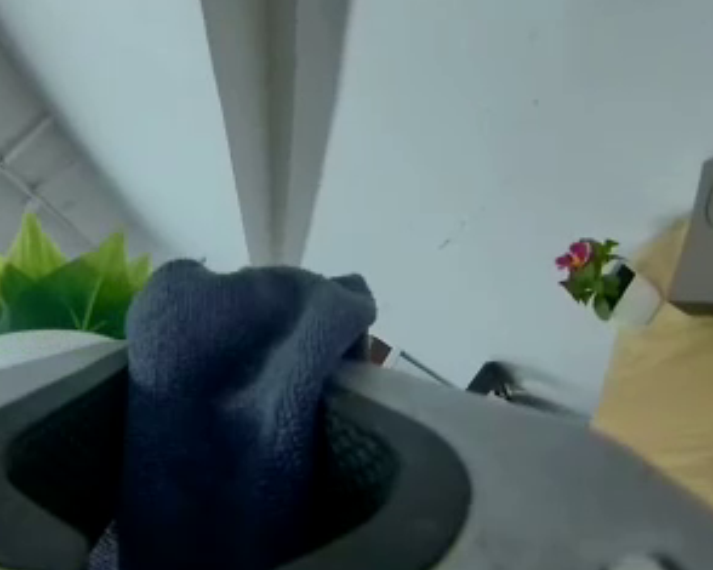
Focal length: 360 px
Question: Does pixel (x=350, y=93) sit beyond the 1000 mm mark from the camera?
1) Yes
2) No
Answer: 2)

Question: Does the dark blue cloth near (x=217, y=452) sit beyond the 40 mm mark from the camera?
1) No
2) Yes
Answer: 2)

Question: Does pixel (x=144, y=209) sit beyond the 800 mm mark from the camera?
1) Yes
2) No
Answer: 1)

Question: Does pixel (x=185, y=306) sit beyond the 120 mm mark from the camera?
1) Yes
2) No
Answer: 2)

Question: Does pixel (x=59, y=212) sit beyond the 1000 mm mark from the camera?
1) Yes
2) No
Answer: 1)

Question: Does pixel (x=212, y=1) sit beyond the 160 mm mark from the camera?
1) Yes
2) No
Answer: 1)

